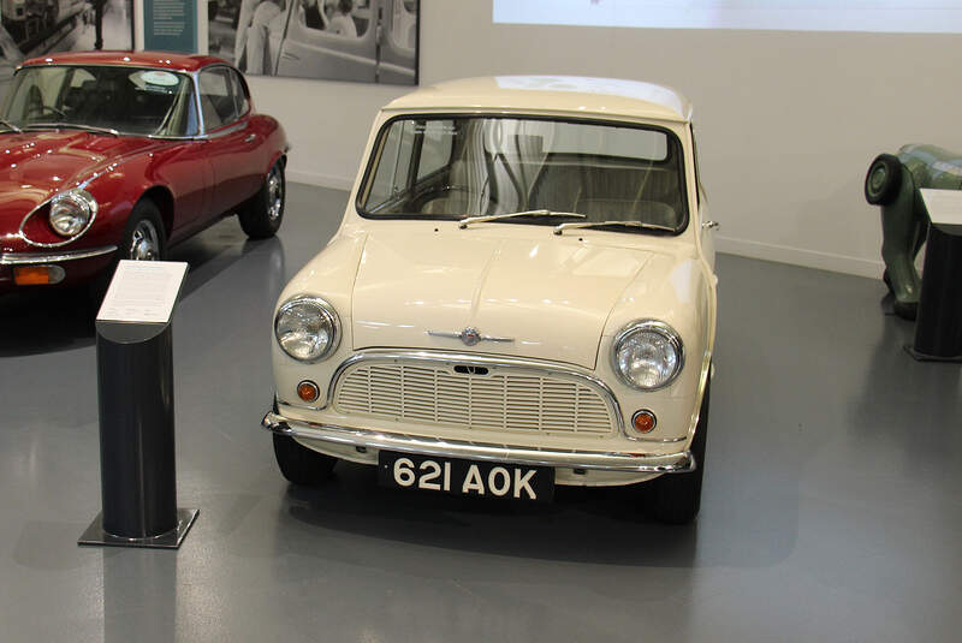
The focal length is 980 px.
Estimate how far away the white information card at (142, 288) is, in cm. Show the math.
Endpoints: (97, 320), (187, 264)
Physical size ≈ 34.9 cm
Size in the image = √((187 - 97)² + (320 - 264)²) = 106 px
Depth = focal length × physical size / size in the image = 980 × 34.9 / 106 = 322.7 cm
